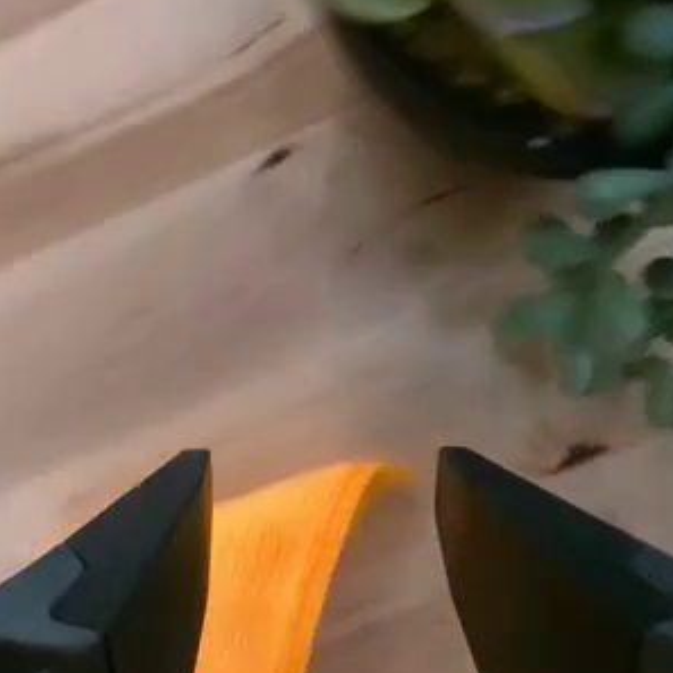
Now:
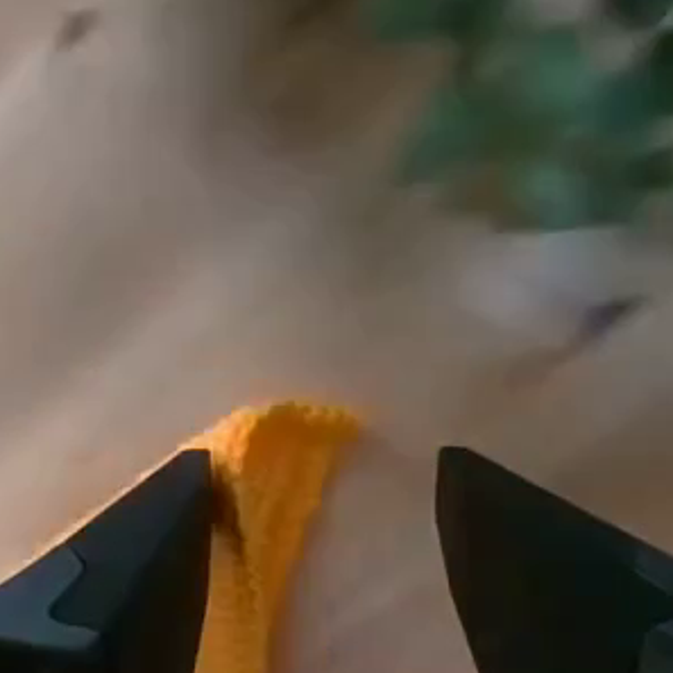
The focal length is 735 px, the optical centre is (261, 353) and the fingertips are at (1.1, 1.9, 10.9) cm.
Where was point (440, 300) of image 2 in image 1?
[477, 414]
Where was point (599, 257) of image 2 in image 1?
[588, 414]
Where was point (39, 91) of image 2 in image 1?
[236, 191]
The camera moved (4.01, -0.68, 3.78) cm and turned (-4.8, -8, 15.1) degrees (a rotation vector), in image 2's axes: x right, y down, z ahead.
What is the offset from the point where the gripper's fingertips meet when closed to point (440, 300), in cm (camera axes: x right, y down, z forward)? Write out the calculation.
Match in image 1: (477, 414)
Lens distortion: small
Without the rotation = (477, 414) rotated by (4.8, 8, -15.1) degrees = (594, 279)
Disparity in x = 594 - 440 = 154 px
Pixels from centre = 594 - 261 = 333 px
Depth = (focal length * move right - pixels from centre * move ahead) / disparity = (735 * 4.01 - 333 * 3.78) / 154 = (2947.35 - 1258.74) / 154 = 1688.61 / 154 = 11.0 cm
Right of the camera = (x - centre x) * depth / focal length = (440 - 261) * 11.0 / 735 = 2.7 cm
Down from the camera = (y - centre y) * depth / focal length = (300 - 353) * 11.0 / 735 = -0.8 cm
Offset = (right, down, depth) - fingertips = (2.7, -0.8, 11.0) - (1.1, 1.9, 10.9) = (1.6, -2.7, 0.1) cm
Between the fingers? no
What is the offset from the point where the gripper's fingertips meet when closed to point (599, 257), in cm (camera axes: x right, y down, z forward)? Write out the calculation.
Match in image 1: (588, 414)
Lens distortion: small
Without the rotation = (588, 414) rotated by (4.8, 8, -15.1) degrees = (716, 247)
Disparity in x = 716 - 599 = 117 px
Pixels from centre = 716 - 261 = 455 px
Depth = (focal length * move right - pixels from centre * move ahead) / disparity = (735 * 4.01 - 455 * 3.78) / 117 = (2947.35 - 1719.9) / 117 = 1227.45 / 117 = 10.5 cm
Right of the camera = (x - centre x) * depth / focal length = (599 - 261) * 10.5 / 735 = 4.8 cm
Down from the camera = (y - centre y) * depth / focal length = (257 - 353) * 10.5 / 735 = -1.4 cm
Offset = (right, down, depth) - fingertips = (4.8, -1.4, 10.5) - (1.1, 1.9, 10.9) = (3.7, -3.3, -0.4) cm
Between the fingers? no
